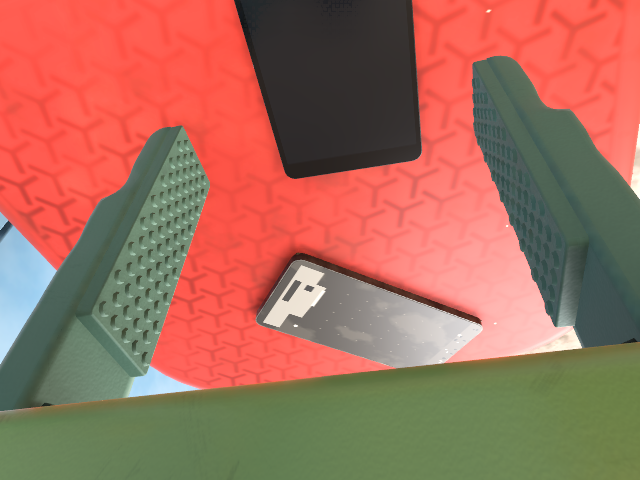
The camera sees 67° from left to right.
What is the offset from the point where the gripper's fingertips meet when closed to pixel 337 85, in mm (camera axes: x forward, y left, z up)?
(55, -5, 29)

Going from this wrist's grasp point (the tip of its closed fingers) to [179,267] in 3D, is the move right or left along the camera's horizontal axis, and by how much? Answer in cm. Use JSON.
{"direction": "left", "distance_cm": 3.9}

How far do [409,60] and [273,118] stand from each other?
0.200 ft

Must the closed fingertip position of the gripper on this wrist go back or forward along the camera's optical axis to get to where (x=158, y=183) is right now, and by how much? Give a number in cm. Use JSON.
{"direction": "back", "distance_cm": 2.2}

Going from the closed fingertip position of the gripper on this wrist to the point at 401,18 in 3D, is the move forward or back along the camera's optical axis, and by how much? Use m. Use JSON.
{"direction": "forward", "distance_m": 0.037}

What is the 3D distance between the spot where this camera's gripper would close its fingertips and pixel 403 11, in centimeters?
6.7

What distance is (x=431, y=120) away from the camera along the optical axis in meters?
0.209

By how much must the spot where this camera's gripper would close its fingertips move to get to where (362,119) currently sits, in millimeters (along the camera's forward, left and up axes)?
(65, -16, 17)

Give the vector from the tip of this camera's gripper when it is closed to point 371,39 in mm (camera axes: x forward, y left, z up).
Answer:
(42, -17, 42)

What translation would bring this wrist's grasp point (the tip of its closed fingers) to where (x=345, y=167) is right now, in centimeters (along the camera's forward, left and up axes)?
(8.2, -0.9, -0.1)

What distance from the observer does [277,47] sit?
0.187 metres

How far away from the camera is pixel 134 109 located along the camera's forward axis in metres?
0.209

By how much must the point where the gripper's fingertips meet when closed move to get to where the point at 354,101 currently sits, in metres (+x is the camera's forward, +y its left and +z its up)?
(0.060, -0.012, 0.023)

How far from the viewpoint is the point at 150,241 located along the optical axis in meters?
0.112

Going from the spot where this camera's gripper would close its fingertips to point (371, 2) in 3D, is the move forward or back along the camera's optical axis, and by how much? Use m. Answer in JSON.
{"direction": "forward", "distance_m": 0.034}

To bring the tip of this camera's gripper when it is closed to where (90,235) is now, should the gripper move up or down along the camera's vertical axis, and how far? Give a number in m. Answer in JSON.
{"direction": "down", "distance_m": 0.034}

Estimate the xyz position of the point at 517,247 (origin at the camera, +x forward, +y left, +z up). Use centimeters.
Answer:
(25.8, -10.6, -0.4)

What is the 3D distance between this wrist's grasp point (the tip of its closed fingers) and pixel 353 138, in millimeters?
73

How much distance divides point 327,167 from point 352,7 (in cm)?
7.0

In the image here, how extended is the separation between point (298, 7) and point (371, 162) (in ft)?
0.242
